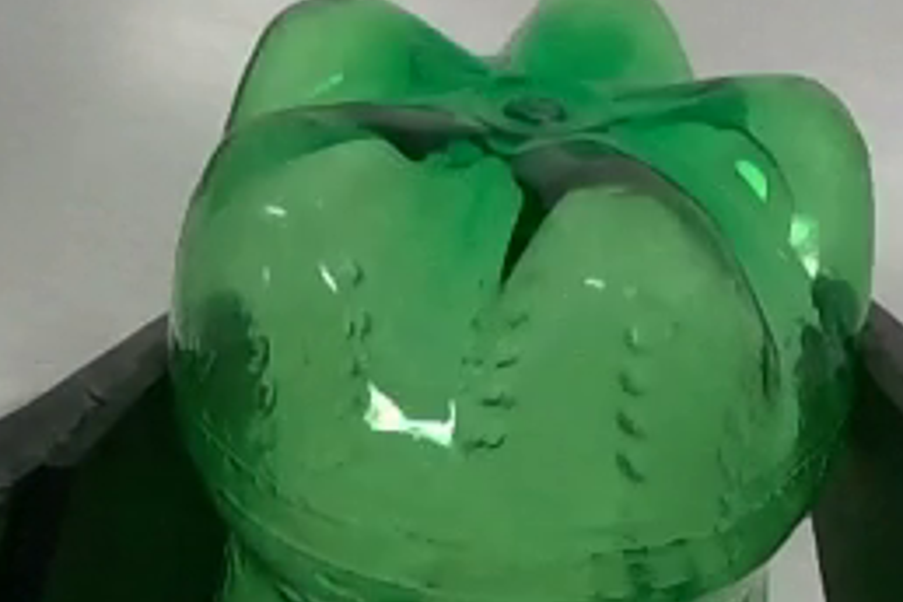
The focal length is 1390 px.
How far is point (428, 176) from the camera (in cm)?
11.2
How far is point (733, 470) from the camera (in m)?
0.110
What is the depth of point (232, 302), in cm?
11.2
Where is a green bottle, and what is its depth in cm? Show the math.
Location: (516, 477)
Endpoints: (201, 472), (824, 472)
Size in the image = 824 - 201 = 623 px
Real size ~ 5.2 cm
Distance from the camera = focal length * real size / size in the image = 1390 * 5.2 / 623 = 11.6 cm
